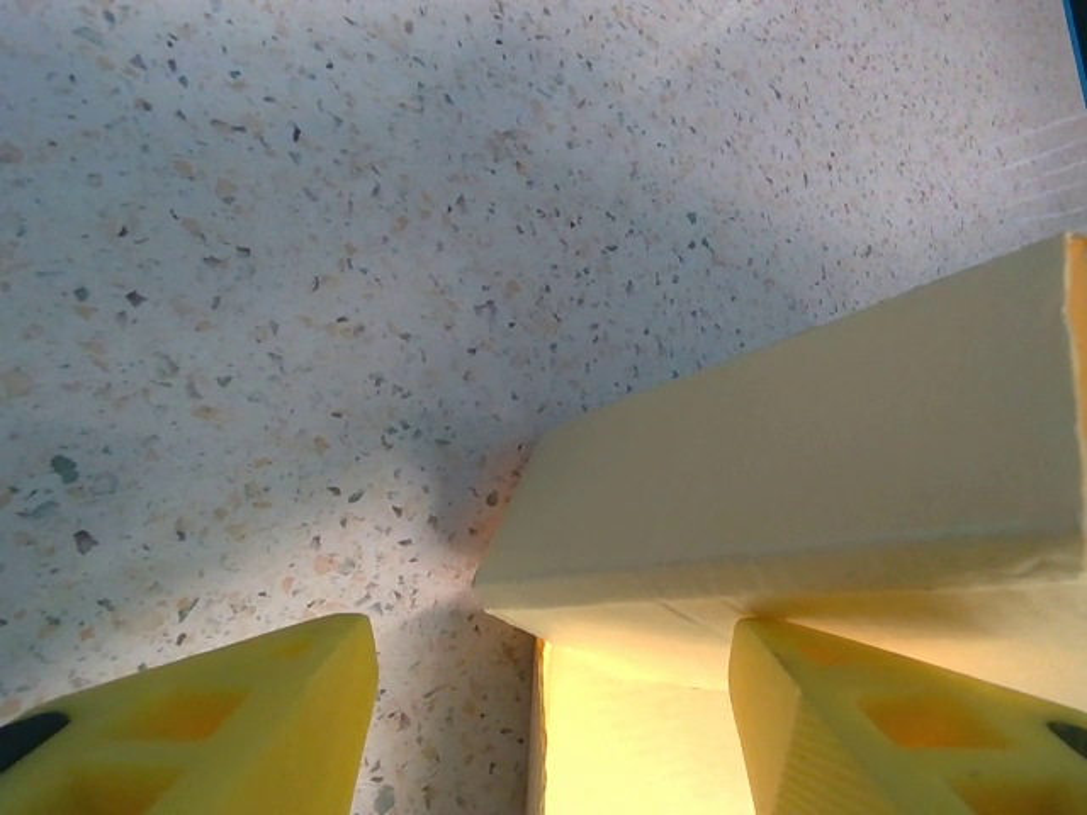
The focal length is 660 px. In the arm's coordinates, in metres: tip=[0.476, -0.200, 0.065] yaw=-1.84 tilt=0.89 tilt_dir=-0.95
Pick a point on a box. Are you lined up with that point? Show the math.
Box: at (799, 460)
Going straight down, the gripper lands at: (398, 612)
Gap right in the picture ≈ 0.023 m
Gap up in the picture ≈ 0.026 m
Picture right, in the arm's axes = (cos(yaw), sin(yaw)) = (cos(-1.84), sin(-1.84)) = (-0.266, -0.964)
Picture up, in the arm's axes = (-sin(yaw), cos(yaw)) = (0.964, -0.266)
Move = gap right × picture right + gap up × picture up = 0.023 × (-0.266, -0.964) + 0.026 × (0.964, -0.266) = (0.019, -0.029) m
Target = tip + move = (0.476, -0.200) + (0.019, -0.029) = (0.495, -0.229) m
Distance to move = √(0.019² + (-0.029)²) = 0.035 m
Lined up (within 0.02 m)? 0.035 ≥ 0.02, so no
